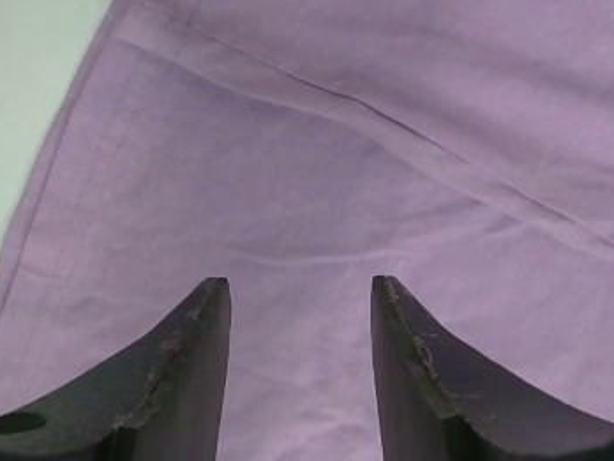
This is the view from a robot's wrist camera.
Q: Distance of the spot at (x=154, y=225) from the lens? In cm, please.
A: 26.5 cm
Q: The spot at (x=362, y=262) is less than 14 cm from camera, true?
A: No
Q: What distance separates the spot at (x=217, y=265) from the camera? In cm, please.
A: 26.9 cm
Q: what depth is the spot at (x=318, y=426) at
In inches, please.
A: 11.3 in
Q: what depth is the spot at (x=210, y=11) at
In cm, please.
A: 24.1 cm
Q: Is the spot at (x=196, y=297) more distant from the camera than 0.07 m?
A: Yes
